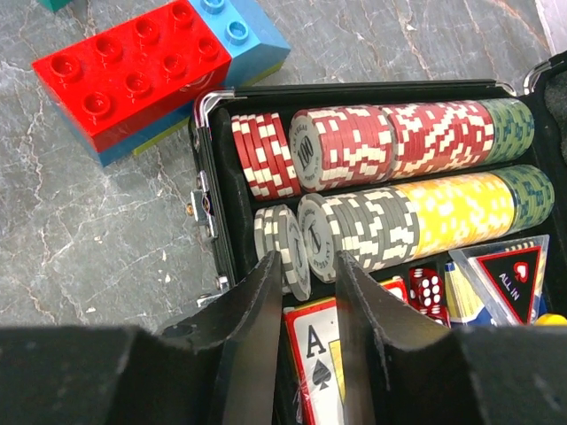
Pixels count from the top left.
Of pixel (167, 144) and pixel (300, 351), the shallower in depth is pixel (300, 351).
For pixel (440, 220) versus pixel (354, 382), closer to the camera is pixel (354, 382).
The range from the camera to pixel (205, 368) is two inches.
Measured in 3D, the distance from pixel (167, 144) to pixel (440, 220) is five inches.
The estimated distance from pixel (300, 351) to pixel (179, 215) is three inches.
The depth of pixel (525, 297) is eight inches.
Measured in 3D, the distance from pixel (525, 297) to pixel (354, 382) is seven inches.
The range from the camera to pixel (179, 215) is seven inches.
